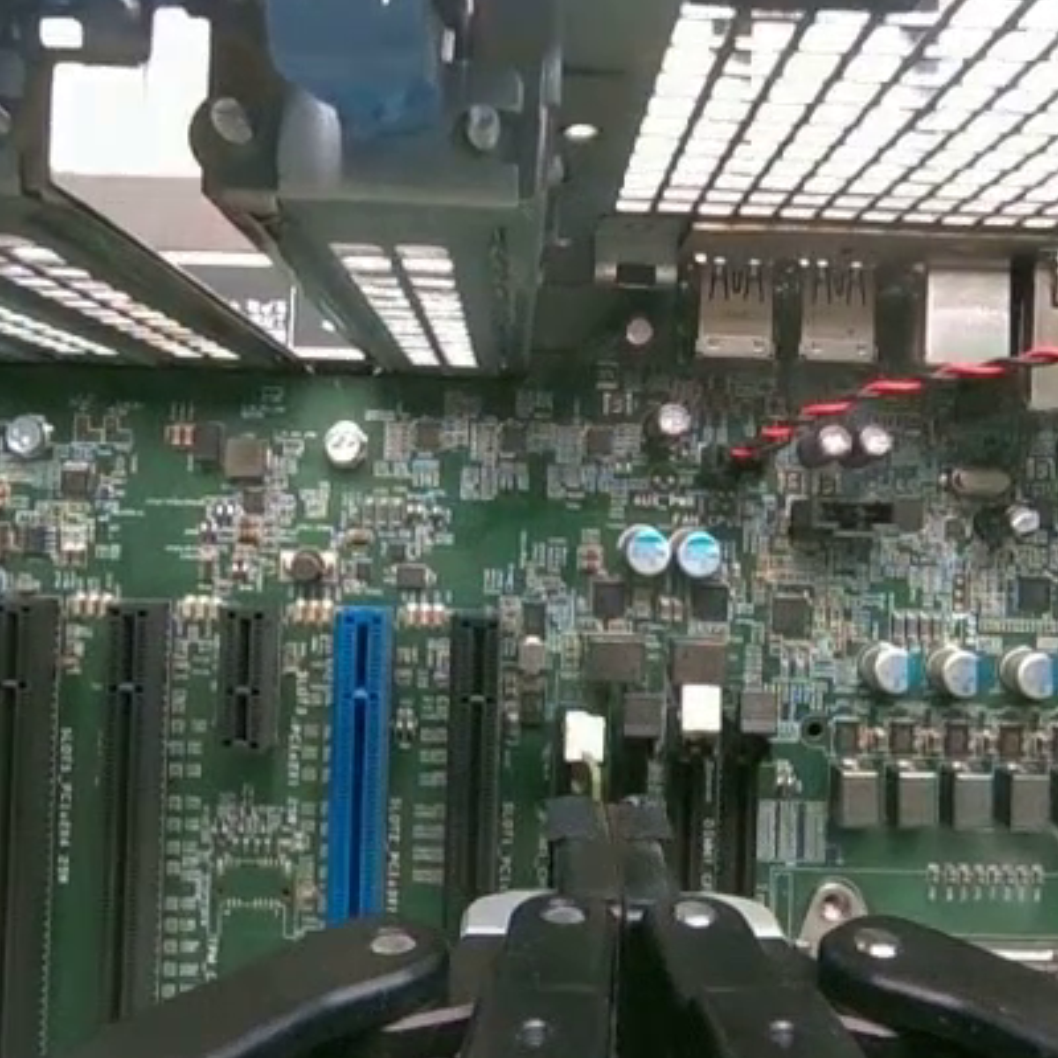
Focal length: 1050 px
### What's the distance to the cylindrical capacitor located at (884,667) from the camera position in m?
Close to 0.186 meters.

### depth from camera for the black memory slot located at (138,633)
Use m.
0.183 meters or so.

